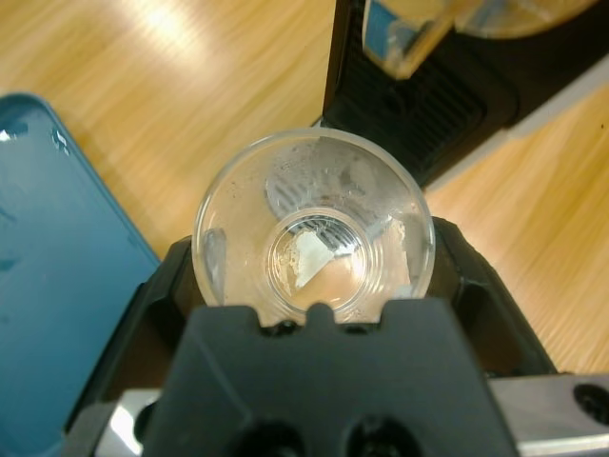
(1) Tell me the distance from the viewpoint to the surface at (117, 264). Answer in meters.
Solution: 0.198
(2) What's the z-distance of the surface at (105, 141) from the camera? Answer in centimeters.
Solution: 21.2
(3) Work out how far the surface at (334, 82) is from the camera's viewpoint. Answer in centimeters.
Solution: 15.8
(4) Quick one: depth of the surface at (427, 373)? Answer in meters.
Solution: 0.045
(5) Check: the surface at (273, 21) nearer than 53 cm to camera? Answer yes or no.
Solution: yes
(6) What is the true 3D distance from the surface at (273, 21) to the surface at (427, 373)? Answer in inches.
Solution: 11.2
